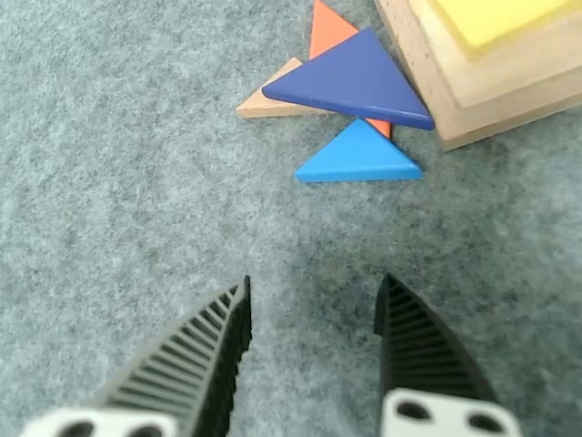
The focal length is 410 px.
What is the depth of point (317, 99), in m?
0.147
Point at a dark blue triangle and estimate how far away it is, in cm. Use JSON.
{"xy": [355, 79], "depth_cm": 14.5}
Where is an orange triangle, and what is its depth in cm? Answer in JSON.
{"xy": [330, 29], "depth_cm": 16.0}
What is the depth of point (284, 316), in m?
0.145
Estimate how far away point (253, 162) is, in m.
0.164
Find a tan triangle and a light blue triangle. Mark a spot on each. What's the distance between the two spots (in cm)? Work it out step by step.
Tan triangle: at (257, 106), depth ~ 16.1 cm
Light blue triangle: at (360, 154), depth ~ 14.1 cm
Offset in the image plane ~ 4.2 cm
Depth offset = 16.1 - 14.1 = 2.0 cm
Straight-line distance = sqrt(offset in the image plane**2 + depth offset**2) = sqrt(4.2**2 + 2.0**2) = 4.7 cm
